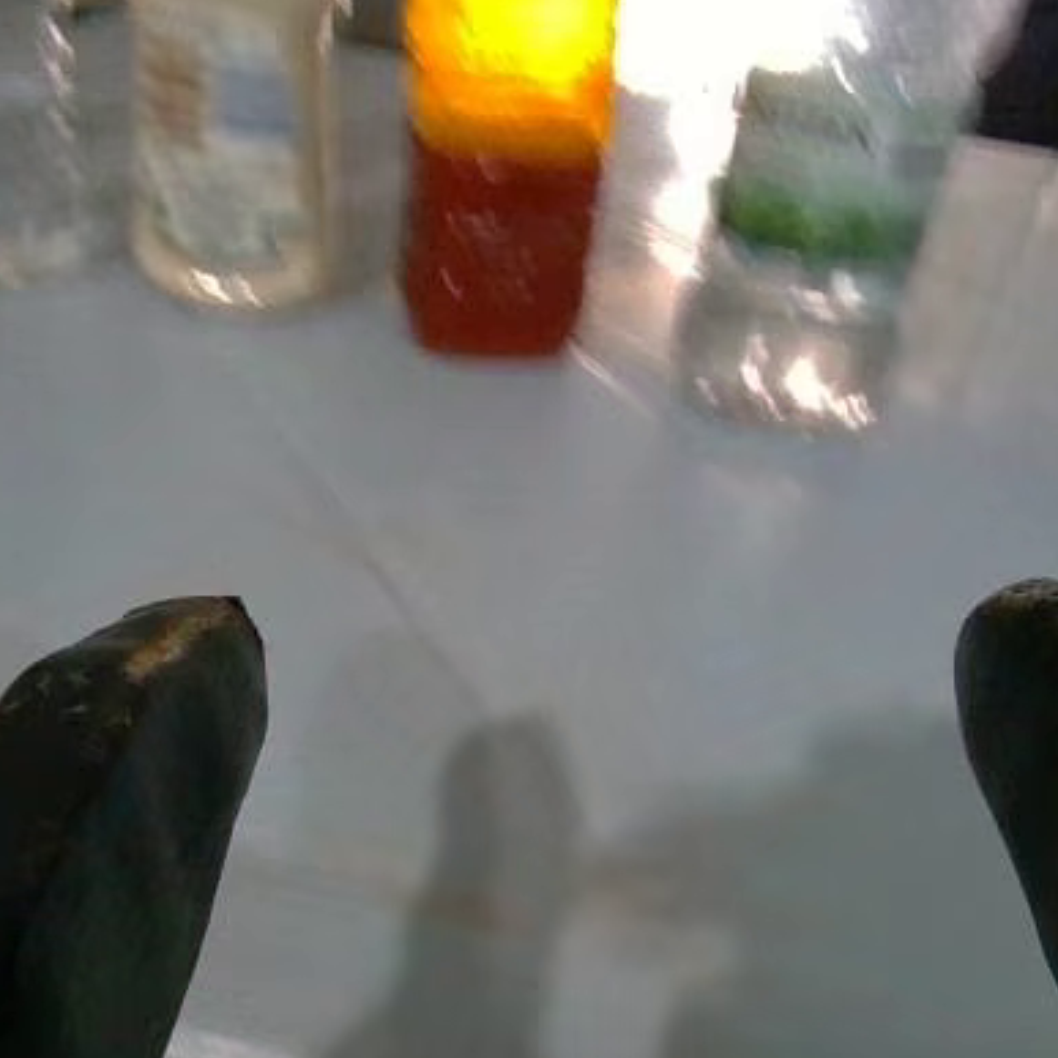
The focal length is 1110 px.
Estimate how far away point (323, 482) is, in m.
0.25
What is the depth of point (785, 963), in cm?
15.7
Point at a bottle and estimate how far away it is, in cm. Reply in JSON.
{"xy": [512, 20], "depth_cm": 26.7}
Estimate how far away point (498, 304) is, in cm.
31.5
